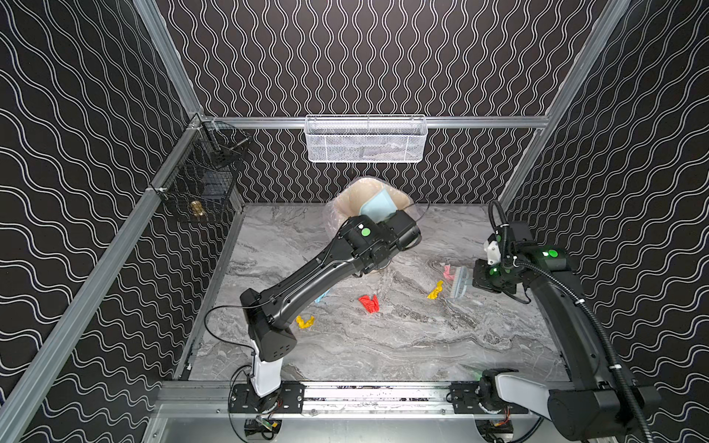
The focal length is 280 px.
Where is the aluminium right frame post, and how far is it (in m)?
(605, 24), 0.722 m
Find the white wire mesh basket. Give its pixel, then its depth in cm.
(359, 139), 104.4 cm
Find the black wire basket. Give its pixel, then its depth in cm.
(199, 181), 94.1 cm
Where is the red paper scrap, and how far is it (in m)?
(371, 304), 0.911 m
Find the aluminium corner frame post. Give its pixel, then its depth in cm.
(160, 30), 73.3 cm
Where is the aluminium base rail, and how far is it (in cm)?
(175, 399), 77.1 cm
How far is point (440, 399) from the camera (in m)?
0.771
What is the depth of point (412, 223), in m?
0.537
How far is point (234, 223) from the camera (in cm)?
123.3
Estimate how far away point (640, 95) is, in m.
0.643
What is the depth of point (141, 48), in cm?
70.6
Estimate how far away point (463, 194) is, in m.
1.234
